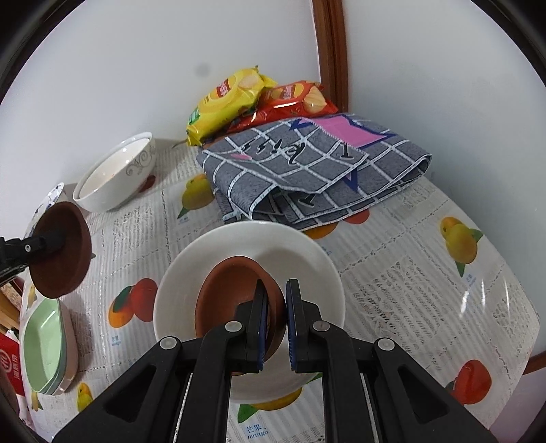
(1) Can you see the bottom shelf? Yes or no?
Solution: no
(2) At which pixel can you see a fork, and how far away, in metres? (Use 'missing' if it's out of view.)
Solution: missing
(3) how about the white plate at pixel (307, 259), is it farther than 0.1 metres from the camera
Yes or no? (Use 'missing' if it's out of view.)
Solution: yes
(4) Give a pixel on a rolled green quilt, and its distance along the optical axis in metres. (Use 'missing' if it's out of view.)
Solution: missing
